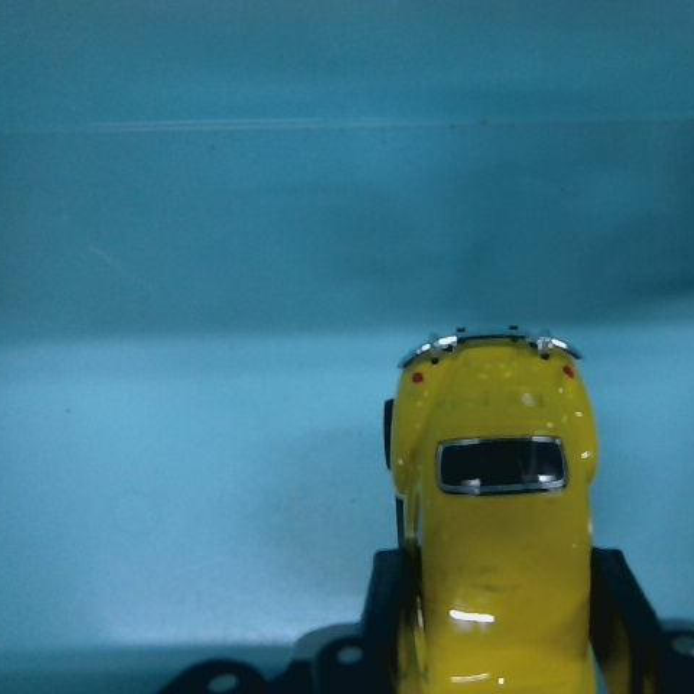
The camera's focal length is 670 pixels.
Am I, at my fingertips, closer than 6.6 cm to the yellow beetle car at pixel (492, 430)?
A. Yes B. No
A

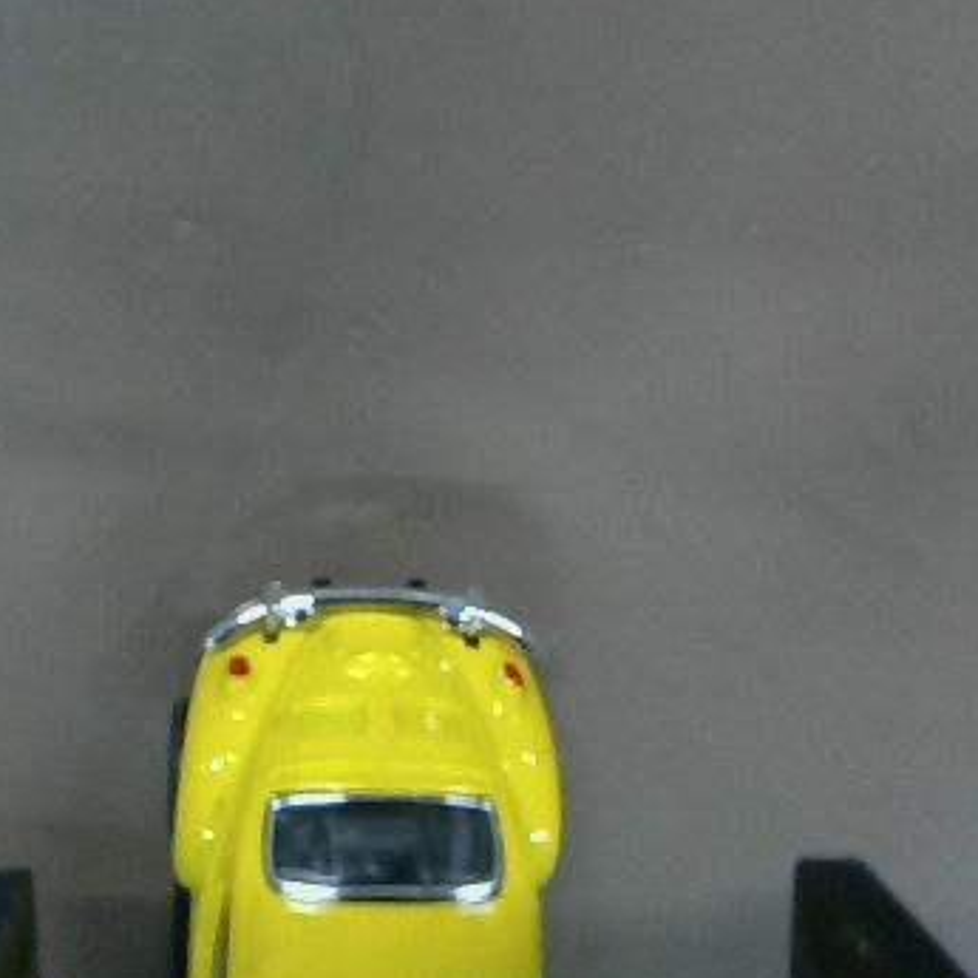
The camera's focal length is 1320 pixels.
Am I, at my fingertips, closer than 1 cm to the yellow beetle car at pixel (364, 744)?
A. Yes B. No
B

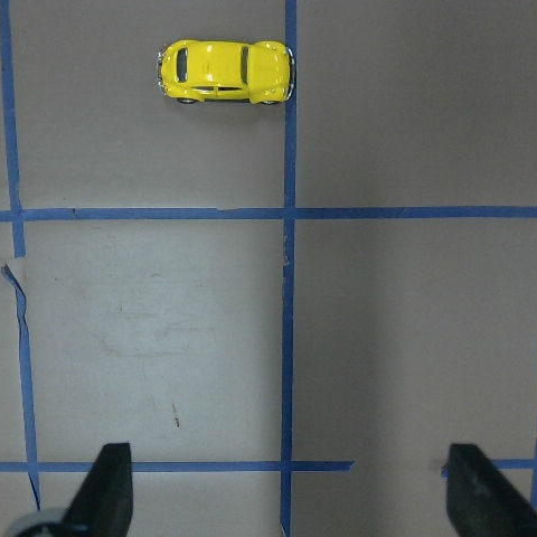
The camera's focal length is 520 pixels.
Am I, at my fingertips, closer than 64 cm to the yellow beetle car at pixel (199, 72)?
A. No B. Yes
B

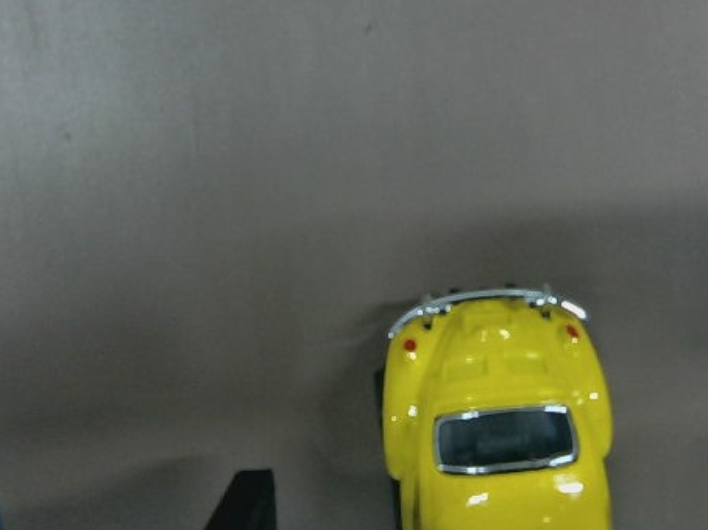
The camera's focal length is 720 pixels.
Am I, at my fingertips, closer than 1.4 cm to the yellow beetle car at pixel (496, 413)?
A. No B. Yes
A

